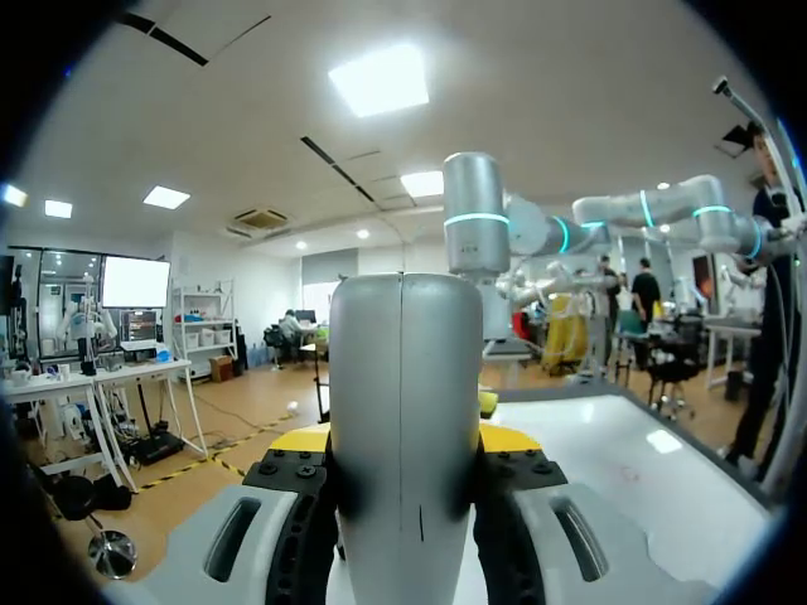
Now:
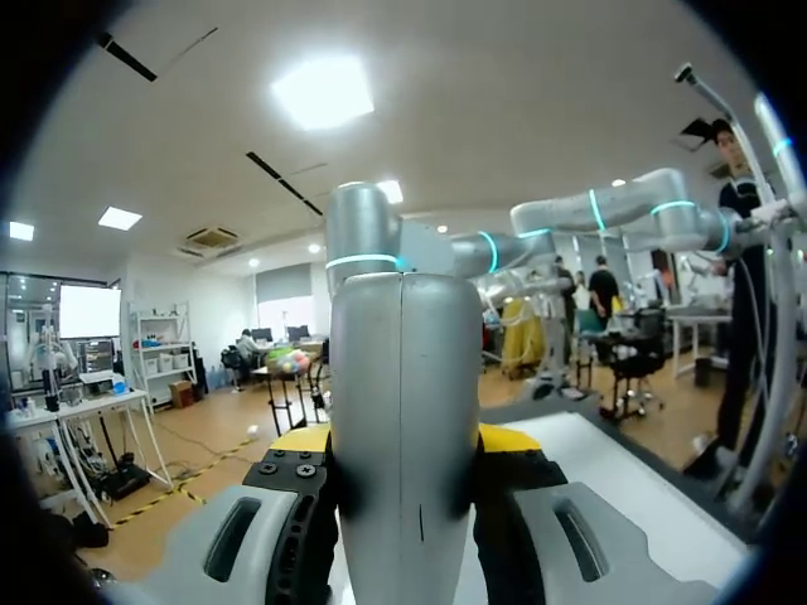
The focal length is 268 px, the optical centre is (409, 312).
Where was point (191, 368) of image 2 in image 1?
[232, 344]
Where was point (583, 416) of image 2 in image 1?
[627, 399]
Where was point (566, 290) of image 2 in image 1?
[611, 289]
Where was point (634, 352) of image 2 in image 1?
[671, 358]
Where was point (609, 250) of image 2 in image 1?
[653, 253]
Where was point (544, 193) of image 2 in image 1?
[591, 191]
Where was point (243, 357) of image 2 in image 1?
[286, 336]
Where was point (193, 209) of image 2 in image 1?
[243, 191]
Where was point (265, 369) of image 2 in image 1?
[312, 347]
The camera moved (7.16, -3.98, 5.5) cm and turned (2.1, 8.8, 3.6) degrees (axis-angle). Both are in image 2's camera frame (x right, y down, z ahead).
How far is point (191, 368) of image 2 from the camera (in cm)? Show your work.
In image 1: (232, 344)
Lens distortion: too large to triangulate
Estimated depth ≈ 333.8 cm
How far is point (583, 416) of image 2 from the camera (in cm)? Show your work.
In image 1: (627, 399)
Lens distortion: too large to triangulate
Estimated depth ≈ 51.7 cm
